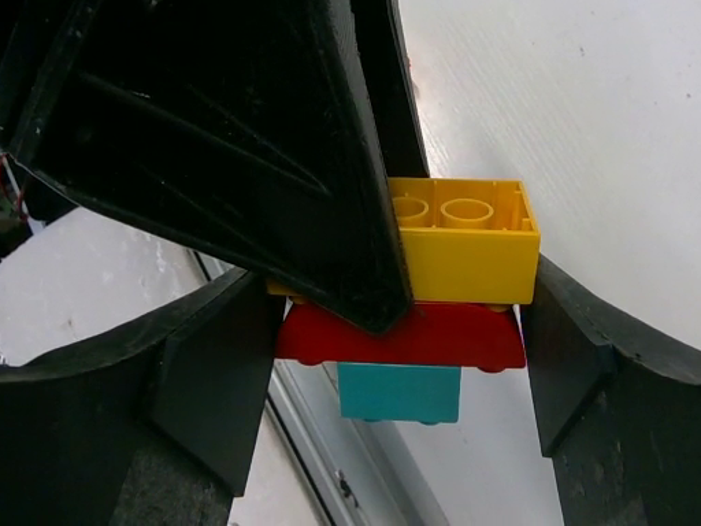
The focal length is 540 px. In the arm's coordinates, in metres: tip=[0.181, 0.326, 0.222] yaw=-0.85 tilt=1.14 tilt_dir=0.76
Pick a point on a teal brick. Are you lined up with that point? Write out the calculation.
Teal brick: pixel (377, 392)
Going straight down, the gripper lands at: (400, 262)
Offset right in the picture ≈ -0.006 m
Offset up in the picture ≈ -0.034 m
Picture right, in the arm's axes = (cos(yaw), sin(yaw)) = (cos(-0.85), sin(-0.85)) = (0.660, -0.751)
Picture up, in the arm's axes = (-sin(yaw), cos(yaw)) = (0.751, 0.660)
Move = offset right * picture right + offset up * picture up = -0.006 * (0.660, -0.751) + (-0.034) * (0.751, 0.660) = (-0.029, -0.018) m
Goal = tip + move = (0.181, 0.326) + (-0.029, -0.018) = (0.152, 0.308) m
Distance to move = sqrt((-0.029)^2 + (-0.018)^2) = 0.034 m
Lined up (within 0.02 m)? 0.034 >= 0.02, so no
